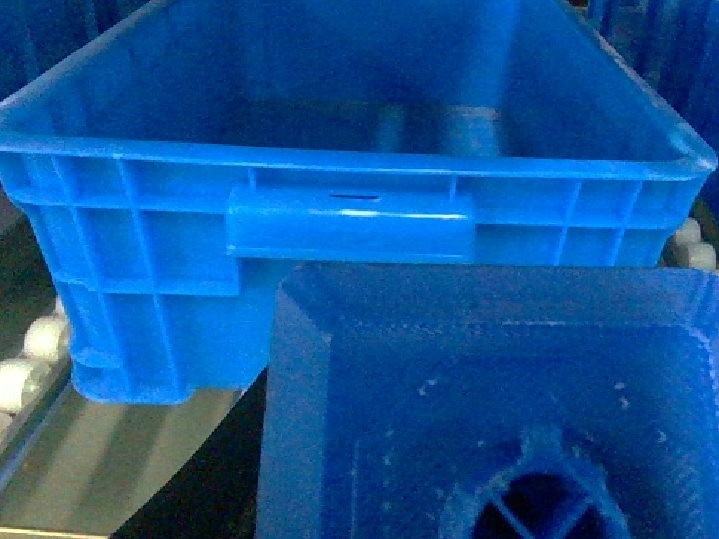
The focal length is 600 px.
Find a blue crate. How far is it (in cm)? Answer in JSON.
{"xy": [260, 123], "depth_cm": 61.5}
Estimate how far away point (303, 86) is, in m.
0.657
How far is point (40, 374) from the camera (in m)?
0.354
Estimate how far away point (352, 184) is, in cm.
24.6
